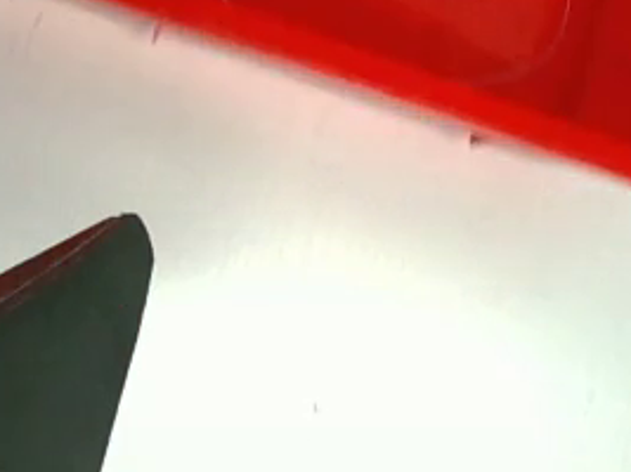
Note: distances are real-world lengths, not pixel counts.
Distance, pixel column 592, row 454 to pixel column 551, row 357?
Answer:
The 3D distance between pixel column 592, row 454 and pixel column 551, row 357 comes to 0.051 m.
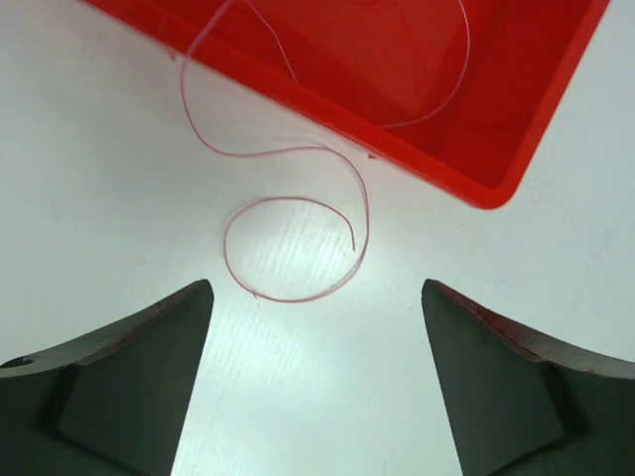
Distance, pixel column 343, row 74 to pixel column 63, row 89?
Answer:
The 3D distance between pixel column 343, row 74 and pixel column 63, row 89 comes to 0.179 m.
